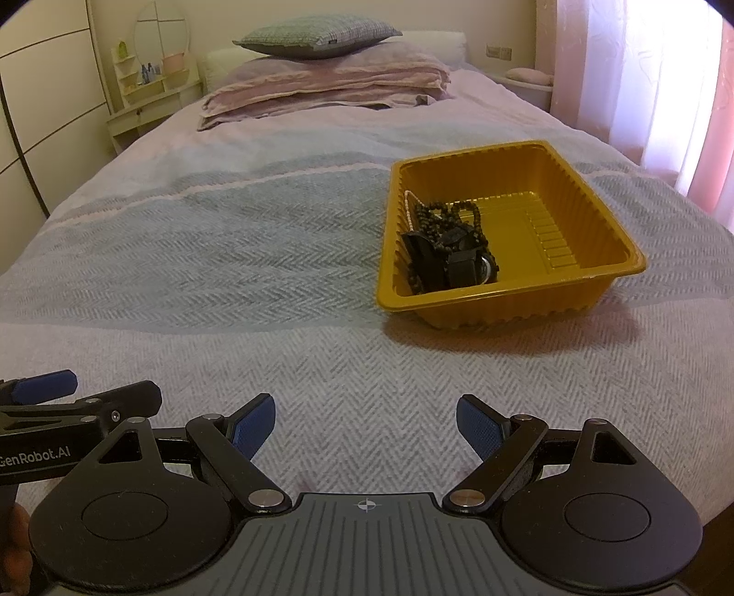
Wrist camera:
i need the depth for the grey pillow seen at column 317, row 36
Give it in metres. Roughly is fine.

0.68 m

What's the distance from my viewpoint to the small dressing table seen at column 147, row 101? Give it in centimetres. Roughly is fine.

136 cm

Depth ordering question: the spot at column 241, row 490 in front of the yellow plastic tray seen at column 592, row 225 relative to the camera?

Yes

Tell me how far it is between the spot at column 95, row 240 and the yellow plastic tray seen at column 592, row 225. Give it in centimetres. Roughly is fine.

67 cm

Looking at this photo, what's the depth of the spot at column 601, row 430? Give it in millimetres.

73 mm

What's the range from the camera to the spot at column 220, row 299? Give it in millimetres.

305 mm

